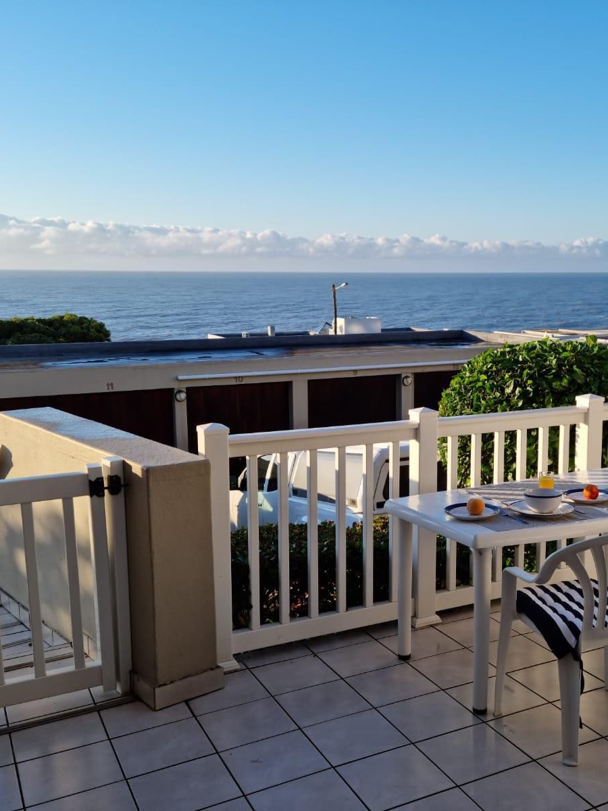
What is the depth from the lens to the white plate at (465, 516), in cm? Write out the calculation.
Opposite edges: (444, 509), (498, 514)
True size across the view ≈ 22.0 cm
Size in the image = √((498 - 444)² + (514 - 509)²) = 54 px
Focal length ≈ 830 px
Distance from the camera = focal length × true size / size in the image = 830 × 22.0 / 54 = 338.1 cm
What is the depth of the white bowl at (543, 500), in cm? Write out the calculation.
Opposite edges: (523, 498), (562, 500)
True size across the view ≈ 15.7 cm
Size in the image = √((562 - 523)² + (500 - 498)²) = 39 px
Distance from the camera = focal length × true size / size in the image = 830 × 15.7 / 39 = 334.1 cm
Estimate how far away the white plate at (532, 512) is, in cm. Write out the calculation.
Opposite edges: (507, 508), (574, 510)
True size across the view ≈ 27.8 cm
Size in the image = √((574 - 507)² + (510 - 508)²) = 67 px
Distance from the camera = focal length × true size / size in the image = 830 × 27.8 / 67 = 344.4 cm
